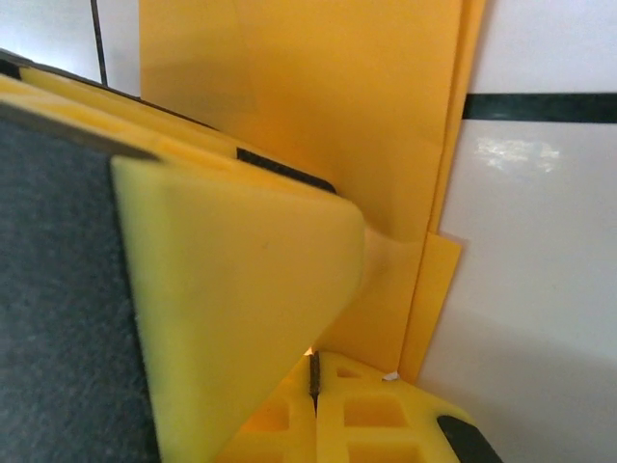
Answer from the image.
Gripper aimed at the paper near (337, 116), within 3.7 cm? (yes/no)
no
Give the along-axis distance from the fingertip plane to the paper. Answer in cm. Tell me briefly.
About 0.8 cm.
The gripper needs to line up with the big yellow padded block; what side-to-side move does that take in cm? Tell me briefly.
Probably 1.0 cm left.
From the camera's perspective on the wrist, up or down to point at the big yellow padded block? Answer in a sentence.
Shift up, then it points at the big yellow padded block.
